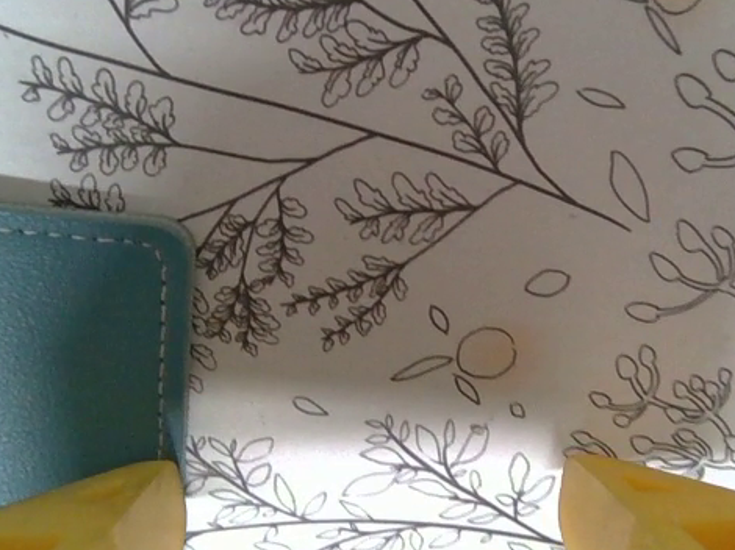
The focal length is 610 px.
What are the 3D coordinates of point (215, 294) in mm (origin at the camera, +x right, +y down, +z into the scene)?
(-21, 3, 86)

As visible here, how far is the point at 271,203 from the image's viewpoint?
81 millimetres

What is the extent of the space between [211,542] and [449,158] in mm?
74

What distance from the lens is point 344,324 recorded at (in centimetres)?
8.9

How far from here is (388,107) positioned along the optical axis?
0.08 meters

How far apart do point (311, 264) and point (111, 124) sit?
1.24 inches

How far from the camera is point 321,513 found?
0.10m

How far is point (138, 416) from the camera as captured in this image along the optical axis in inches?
3.53

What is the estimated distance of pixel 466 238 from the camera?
85 mm

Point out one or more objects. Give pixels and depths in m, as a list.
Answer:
- teal panel [3, 333]: 0.083 m

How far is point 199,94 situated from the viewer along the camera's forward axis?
0.07 m

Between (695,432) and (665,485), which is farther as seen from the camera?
(695,432)

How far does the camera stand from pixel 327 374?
92 mm

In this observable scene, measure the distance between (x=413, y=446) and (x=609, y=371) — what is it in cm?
3.2

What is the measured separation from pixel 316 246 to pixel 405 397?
0.03 metres

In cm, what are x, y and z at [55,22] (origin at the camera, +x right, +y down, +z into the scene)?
(-3.7, -3.0, 7.1)

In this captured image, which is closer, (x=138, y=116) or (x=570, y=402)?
(x=138, y=116)
